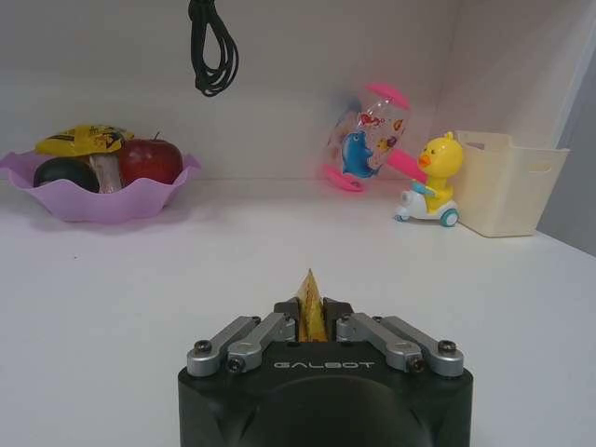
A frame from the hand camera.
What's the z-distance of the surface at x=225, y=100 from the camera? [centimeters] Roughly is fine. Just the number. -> 56
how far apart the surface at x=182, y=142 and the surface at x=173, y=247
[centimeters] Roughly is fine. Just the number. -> 25
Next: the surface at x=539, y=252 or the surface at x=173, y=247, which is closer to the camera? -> surface at x=173, y=247
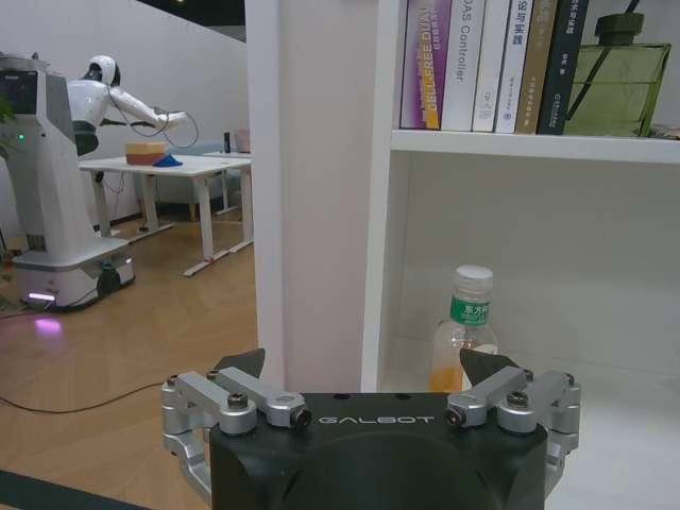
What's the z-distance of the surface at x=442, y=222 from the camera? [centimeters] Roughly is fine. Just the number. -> 64
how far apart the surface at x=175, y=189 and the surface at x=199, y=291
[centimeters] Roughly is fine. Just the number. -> 196
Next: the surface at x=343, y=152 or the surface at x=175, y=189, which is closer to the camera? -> surface at x=343, y=152
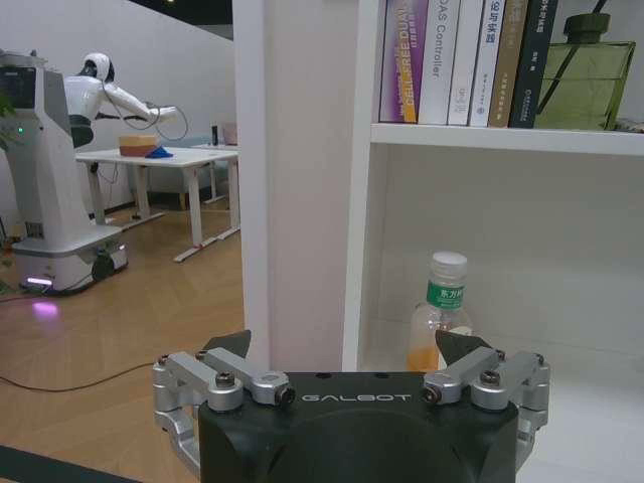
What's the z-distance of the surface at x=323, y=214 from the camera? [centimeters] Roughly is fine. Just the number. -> 70
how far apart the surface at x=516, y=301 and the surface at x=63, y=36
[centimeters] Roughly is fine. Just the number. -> 384
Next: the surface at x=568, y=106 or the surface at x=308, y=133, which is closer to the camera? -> surface at x=568, y=106
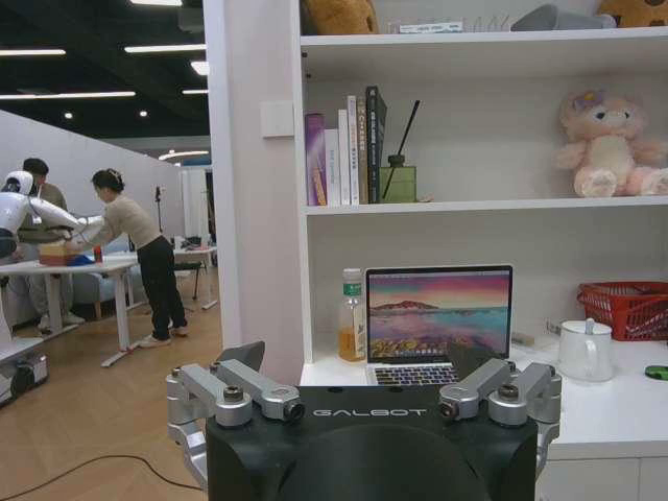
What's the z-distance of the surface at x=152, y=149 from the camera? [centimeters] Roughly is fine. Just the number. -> 605
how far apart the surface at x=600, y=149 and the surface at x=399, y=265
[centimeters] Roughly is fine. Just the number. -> 56
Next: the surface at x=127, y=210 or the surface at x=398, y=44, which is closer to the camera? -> surface at x=398, y=44
